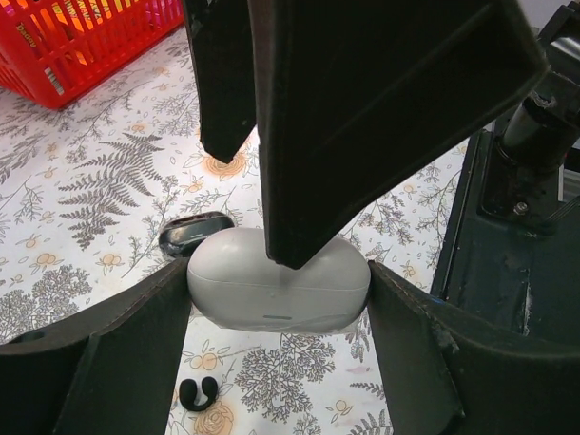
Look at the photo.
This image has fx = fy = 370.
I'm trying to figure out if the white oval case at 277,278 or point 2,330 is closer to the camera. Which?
the white oval case at 277,278
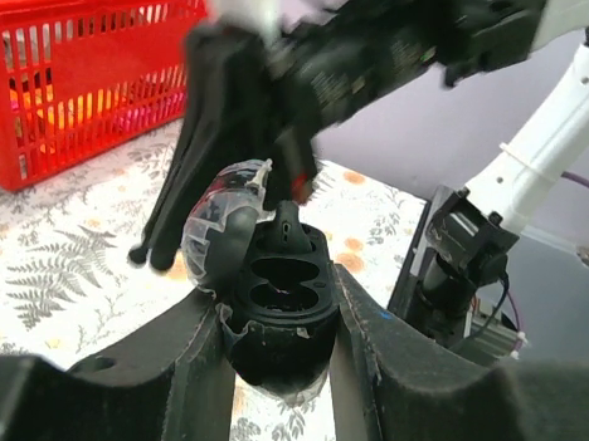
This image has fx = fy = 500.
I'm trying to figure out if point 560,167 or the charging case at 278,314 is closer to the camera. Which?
the charging case at 278,314
